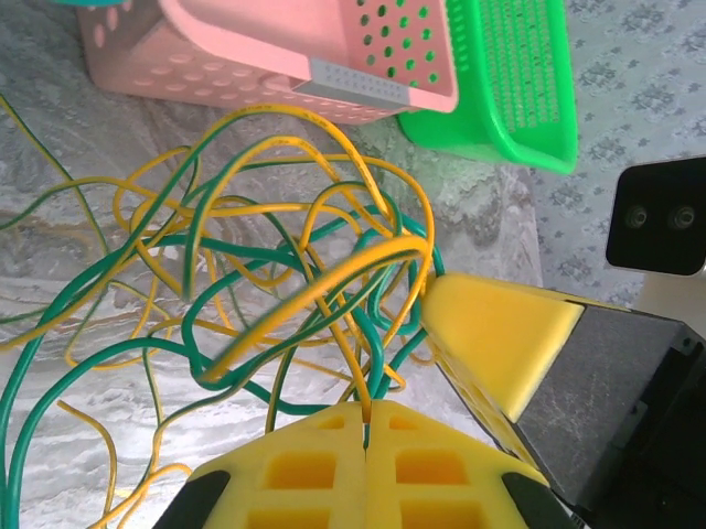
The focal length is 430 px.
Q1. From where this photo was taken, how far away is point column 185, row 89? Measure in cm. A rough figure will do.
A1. Approximately 20 centimeters

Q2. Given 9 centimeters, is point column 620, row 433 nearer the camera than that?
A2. No

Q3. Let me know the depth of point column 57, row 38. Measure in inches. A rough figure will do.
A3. Approximately 7 inches

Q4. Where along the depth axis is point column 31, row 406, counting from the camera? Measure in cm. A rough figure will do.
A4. Approximately 17 centimeters

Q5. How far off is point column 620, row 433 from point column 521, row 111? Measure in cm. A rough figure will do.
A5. Approximately 46 centimeters

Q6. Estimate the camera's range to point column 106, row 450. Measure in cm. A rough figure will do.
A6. Approximately 18 centimeters

